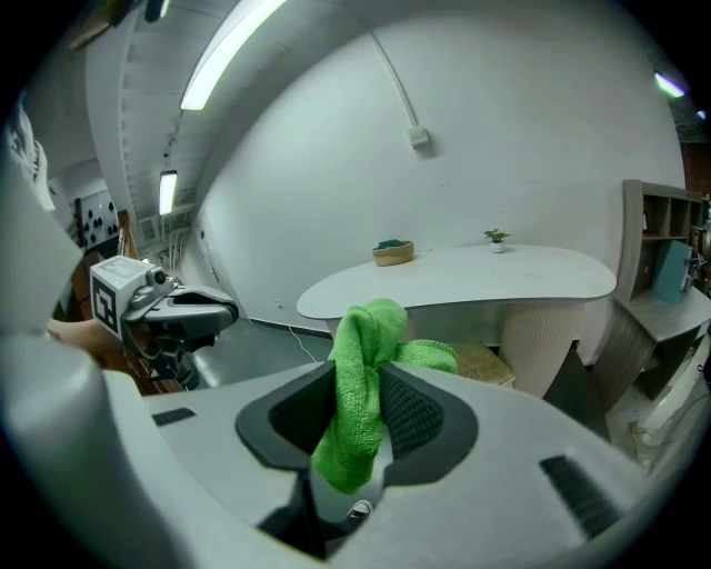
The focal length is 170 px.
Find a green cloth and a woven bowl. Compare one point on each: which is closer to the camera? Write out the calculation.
Green cloth: at (361, 378), depth ≈ 9.3 cm
Woven bowl: at (392, 255), depth ≈ 78.7 cm
Comparison: 9.3 < 78.7
Closer: green cloth
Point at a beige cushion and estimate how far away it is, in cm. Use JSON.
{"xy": [484, 361], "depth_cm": 49.5}
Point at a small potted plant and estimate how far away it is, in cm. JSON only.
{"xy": [496, 238], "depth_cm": 55.2}
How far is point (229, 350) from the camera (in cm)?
188.7
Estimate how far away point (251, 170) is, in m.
1.264
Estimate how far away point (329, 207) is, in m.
1.054
